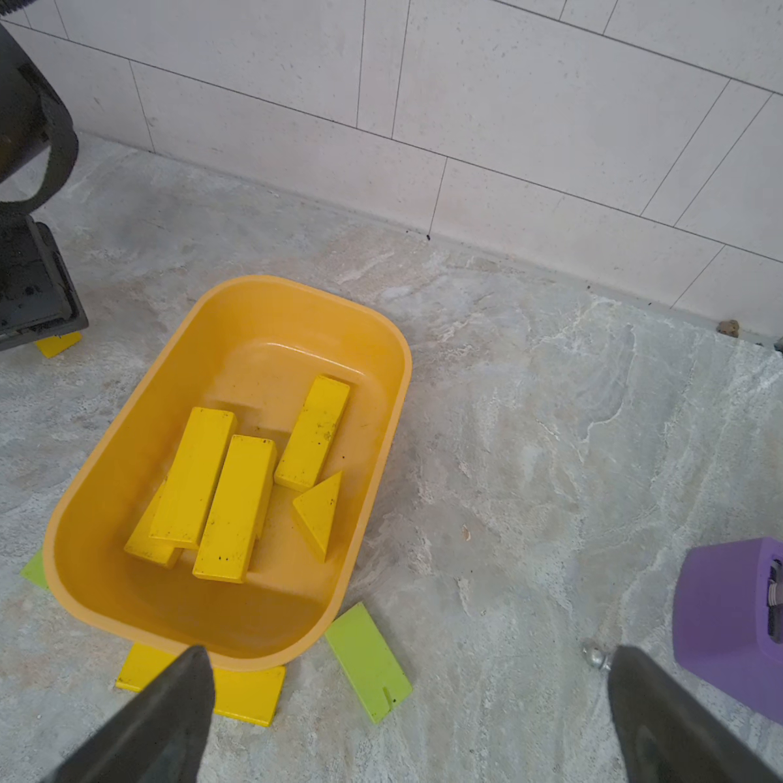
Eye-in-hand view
> Actual length of the yellow bar at (209, 430), please. (Unit: cm) A rough figure will do.
About 9cm.
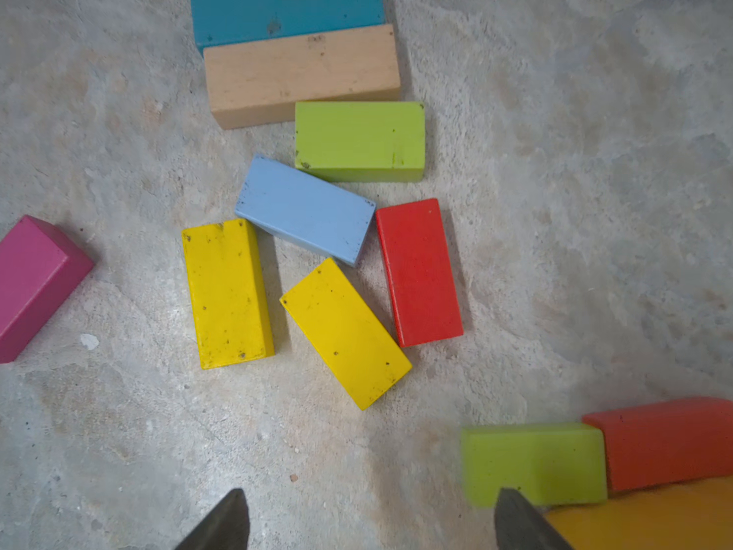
> Actual length of the lime-green block at (360, 141), please. (Unit: cm) A rough figure will do.
About 6cm.
